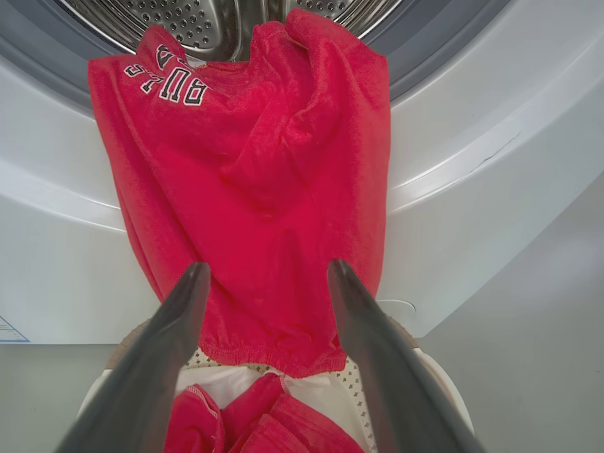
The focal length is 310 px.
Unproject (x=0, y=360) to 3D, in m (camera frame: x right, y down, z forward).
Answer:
(-0.372, 0.168, 0.330)

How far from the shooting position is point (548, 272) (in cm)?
60.4

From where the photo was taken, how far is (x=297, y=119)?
16.0 cm

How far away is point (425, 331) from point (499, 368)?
0.121 m

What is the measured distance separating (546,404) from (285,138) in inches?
19.82

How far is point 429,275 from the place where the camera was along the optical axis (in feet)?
1.050

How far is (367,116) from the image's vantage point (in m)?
0.160

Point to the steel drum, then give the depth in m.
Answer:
[192,26], 0.197 m

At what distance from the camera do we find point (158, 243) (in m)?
0.175

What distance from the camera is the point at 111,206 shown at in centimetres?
21.2

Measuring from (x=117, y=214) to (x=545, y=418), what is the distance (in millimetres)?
548

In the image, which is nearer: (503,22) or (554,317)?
(503,22)

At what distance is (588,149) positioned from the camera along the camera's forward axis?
0.732 feet

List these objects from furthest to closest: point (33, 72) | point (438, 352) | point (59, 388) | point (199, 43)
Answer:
1. point (438, 352)
2. point (59, 388)
3. point (199, 43)
4. point (33, 72)

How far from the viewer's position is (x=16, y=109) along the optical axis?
15.4 centimetres

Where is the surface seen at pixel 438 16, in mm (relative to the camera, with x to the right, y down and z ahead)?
(70, -108, 158)

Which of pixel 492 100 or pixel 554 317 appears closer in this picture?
pixel 492 100

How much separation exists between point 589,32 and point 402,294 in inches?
9.94
